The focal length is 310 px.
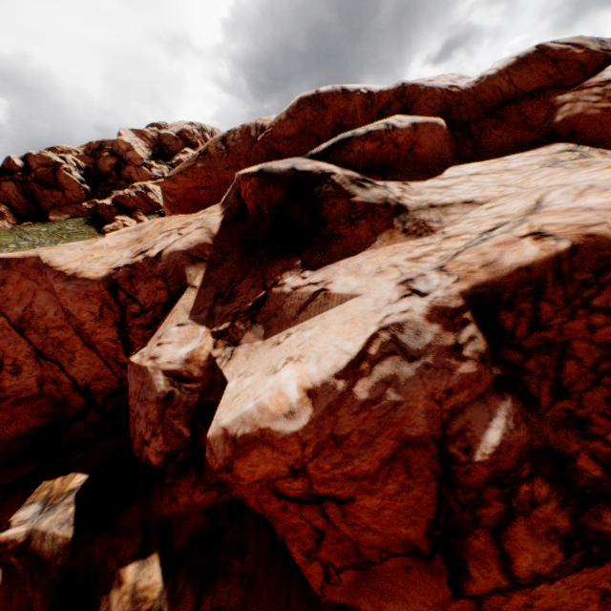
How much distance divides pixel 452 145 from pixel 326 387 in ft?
51.7

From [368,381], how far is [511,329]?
126 inches

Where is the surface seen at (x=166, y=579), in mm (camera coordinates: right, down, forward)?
(-3726, 7363, 8195)

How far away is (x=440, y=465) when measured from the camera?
581 cm

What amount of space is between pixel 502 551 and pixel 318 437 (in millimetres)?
3960

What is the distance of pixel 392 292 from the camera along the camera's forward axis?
8422 millimetres

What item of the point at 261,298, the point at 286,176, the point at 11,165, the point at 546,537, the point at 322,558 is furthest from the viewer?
the point at 11,165

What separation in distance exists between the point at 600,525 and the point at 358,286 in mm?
6937

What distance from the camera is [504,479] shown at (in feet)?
18.0

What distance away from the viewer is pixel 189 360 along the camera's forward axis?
34.9 feet

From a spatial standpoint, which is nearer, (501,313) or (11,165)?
(501,313)

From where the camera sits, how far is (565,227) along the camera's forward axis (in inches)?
266

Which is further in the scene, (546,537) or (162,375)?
(162,375)

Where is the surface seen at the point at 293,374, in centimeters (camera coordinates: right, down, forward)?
(-28, 162, 714)

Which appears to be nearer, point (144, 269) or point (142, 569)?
point (142, 569)

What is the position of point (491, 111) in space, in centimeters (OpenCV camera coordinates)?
(1029, -1077, 1694)

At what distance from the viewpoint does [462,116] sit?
17062mm

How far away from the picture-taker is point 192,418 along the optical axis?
1002 cm

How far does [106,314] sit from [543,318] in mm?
17165

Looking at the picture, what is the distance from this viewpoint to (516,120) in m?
15.7

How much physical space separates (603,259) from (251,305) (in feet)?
32.3

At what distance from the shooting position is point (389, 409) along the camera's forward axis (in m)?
6.07

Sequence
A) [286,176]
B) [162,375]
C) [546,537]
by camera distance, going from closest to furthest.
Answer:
[546,537] → [162,375] → [286,176]
